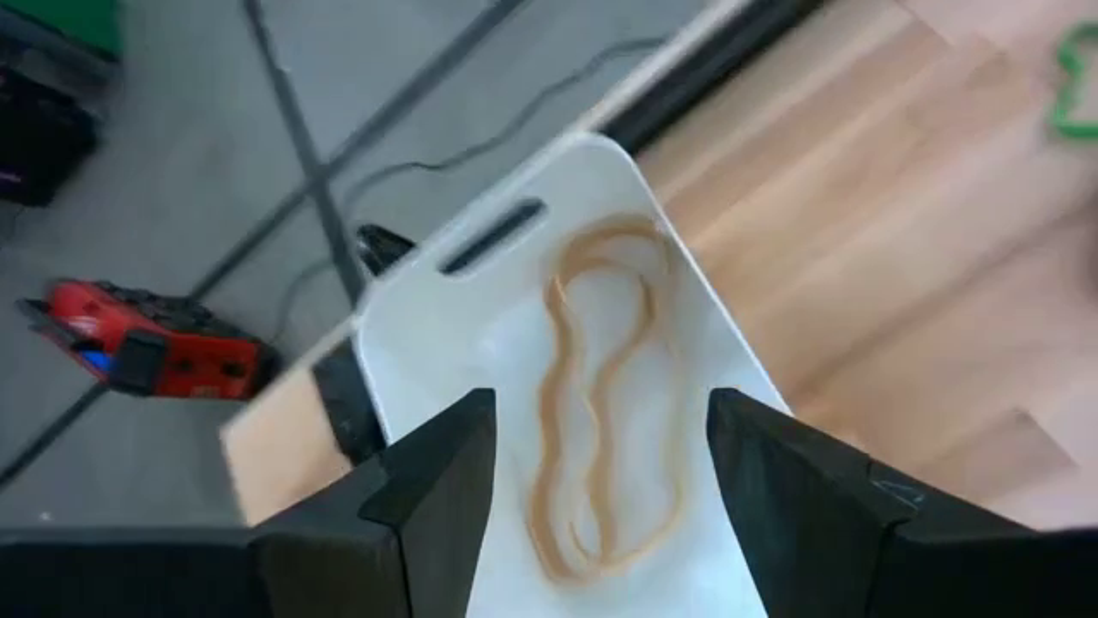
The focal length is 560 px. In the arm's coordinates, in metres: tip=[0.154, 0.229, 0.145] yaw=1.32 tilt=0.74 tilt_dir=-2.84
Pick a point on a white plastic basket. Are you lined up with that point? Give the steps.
White plastic basket: at (455, 328)
Where the gripper would land if it went straight down: (730, 439)
Gap right in the picture ~ -0.117 m
Gap up in the picture ~ 0.054 m
Picture right, in the arm's axes = (cos(yaw), sin(yaw)) = (cos(1.32), sin(1.32)) = (0.248, 0.969)
Picture up, in the arm's axes = (-sin(yaw), cos(yaw)) = (-0.969, 0.248)
Move = gap right * picture right + gap up * picture up = -0.117 * (0.248, 0.969) + 0.054 * (-0.969, 0.248) = (-0.081, -0.100) m
Goal = tip + move = (0.154, 0.229) + (-0.081, -0.100) = (0.073, 0.129) m
Distance to move = sqrt((-0.081)**2 + (-0.100)**2) = 0.129 m
Lined up (within 0.02 m)? 0.129 >= 0.02, so no
